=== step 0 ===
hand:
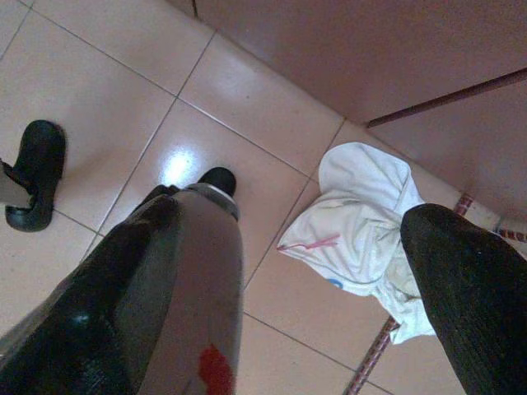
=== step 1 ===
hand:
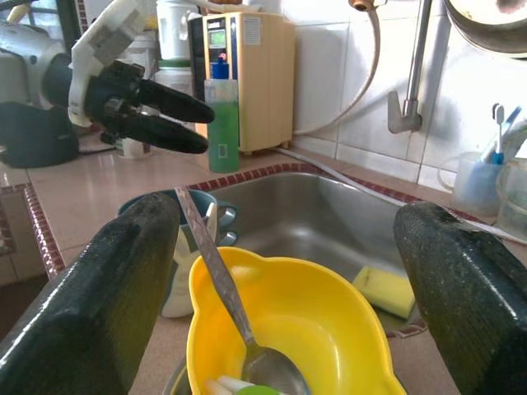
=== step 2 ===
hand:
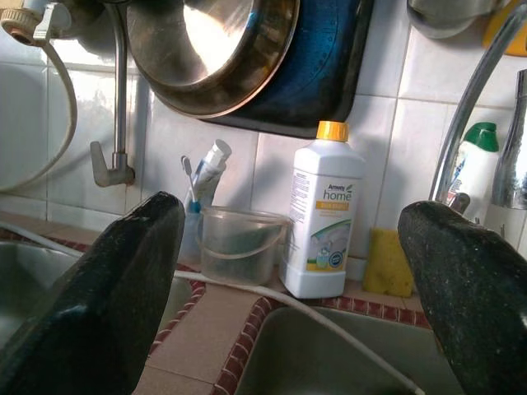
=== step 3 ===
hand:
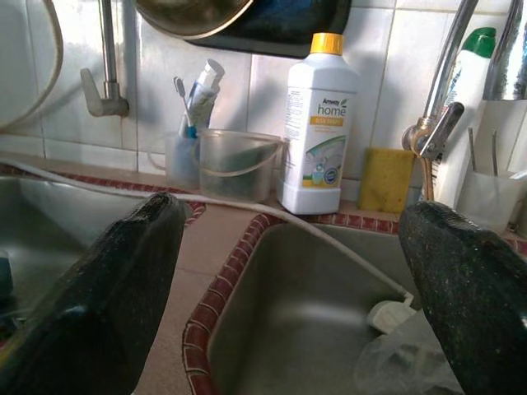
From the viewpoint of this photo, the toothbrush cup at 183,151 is 0.487m away.
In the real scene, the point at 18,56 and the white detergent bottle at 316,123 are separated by 0.536m, point to point.
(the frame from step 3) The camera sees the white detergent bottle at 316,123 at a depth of 0.408m.
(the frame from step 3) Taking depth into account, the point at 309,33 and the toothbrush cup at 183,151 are 0.239m apart.
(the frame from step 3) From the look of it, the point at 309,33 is 0.435m from the camera.
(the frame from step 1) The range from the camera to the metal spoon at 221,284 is 0.204m.
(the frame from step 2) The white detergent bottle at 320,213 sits 0.407m from the camera.
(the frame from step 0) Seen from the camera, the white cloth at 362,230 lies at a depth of 0.640m.
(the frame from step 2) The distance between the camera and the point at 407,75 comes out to 0.463m.
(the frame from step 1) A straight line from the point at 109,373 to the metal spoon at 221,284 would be 0.145m long.
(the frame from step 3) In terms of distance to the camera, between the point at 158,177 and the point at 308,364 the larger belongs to the point at 158,177.
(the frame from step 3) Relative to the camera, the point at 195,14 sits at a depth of 0.434m.
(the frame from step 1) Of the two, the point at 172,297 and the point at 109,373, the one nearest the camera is the point at 109,373.
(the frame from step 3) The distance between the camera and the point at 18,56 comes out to 0.567m.
